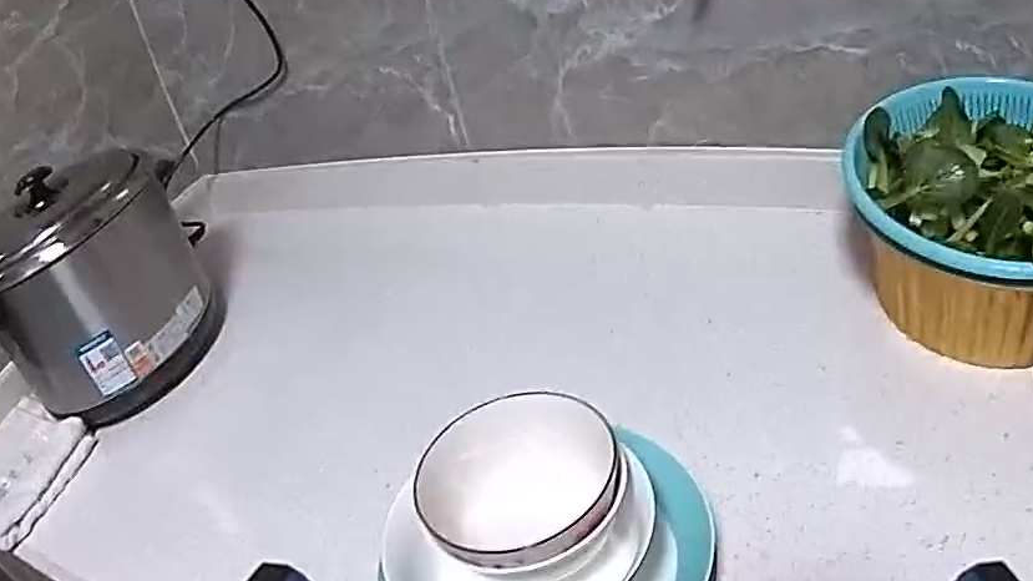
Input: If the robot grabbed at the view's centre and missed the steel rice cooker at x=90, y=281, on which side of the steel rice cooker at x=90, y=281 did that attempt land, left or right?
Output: right
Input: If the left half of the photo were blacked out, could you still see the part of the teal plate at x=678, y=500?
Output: yes
